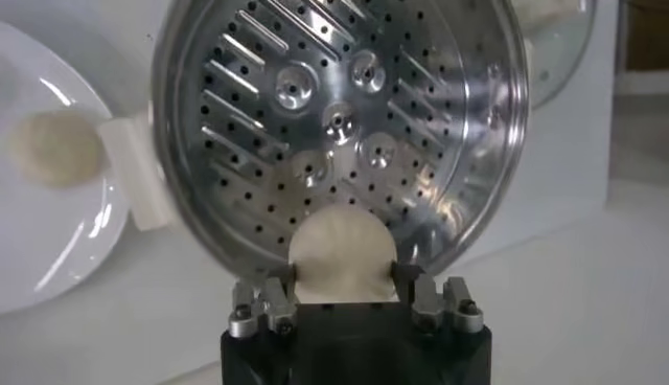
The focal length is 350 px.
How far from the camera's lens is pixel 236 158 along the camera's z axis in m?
0.304

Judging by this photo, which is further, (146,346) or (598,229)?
(598,229)

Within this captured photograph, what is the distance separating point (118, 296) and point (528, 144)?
2.166 feet

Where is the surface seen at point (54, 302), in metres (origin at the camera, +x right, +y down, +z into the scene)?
(-0.348, 0.128, 0.421)

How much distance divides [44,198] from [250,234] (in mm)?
258

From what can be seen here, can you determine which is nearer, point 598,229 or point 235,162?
point 235,162

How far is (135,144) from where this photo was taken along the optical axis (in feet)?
0.770

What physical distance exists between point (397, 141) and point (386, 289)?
160mm

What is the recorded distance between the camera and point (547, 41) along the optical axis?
0.518m

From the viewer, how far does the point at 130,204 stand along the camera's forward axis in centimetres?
24.7

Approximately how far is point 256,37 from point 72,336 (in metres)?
0.440

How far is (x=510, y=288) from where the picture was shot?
633 millimetres

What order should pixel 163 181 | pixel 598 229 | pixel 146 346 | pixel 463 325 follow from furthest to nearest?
pixel 598 229
pixel 146 346
pixel 163 181
pixel 463 325

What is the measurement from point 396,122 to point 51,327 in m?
0.487

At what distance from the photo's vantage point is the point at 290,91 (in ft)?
0.998

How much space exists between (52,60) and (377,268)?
0.378 m

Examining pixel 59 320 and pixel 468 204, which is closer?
pixel 468 204

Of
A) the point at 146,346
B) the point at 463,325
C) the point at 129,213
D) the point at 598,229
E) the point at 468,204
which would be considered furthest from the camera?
the point at 598,229

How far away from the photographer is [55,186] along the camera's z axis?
0.376 metres

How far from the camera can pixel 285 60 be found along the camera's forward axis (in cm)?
29.7

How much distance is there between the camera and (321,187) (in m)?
0.332

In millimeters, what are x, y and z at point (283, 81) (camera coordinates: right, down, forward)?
(-47, -103, 300)

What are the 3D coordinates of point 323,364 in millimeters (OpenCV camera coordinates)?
(-5, 61, 126)
